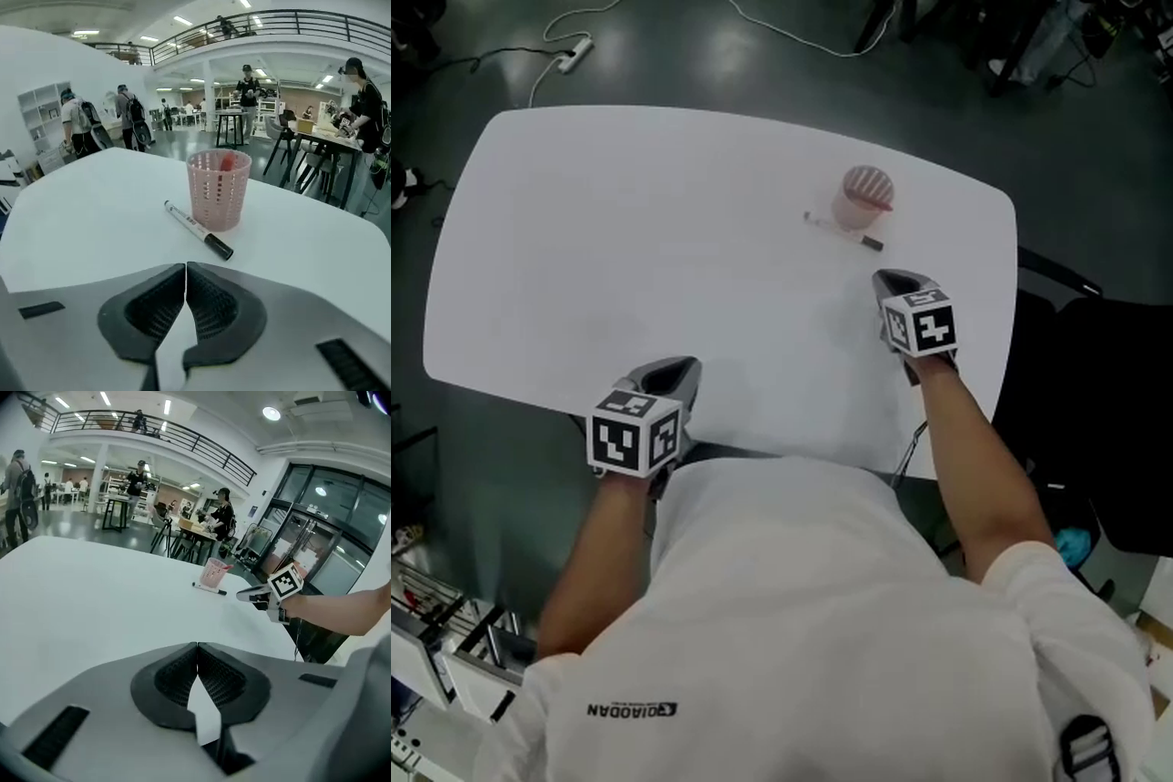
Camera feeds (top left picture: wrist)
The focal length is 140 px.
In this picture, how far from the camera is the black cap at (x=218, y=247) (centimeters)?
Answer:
17.1 cm
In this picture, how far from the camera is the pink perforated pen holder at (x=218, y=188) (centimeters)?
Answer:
16.5 cm
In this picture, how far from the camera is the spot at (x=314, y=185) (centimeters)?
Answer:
157.8 cm
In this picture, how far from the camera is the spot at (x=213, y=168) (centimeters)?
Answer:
21.3 cm
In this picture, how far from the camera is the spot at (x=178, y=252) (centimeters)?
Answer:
18.0 cm
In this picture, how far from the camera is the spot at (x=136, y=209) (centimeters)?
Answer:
25.8 cm
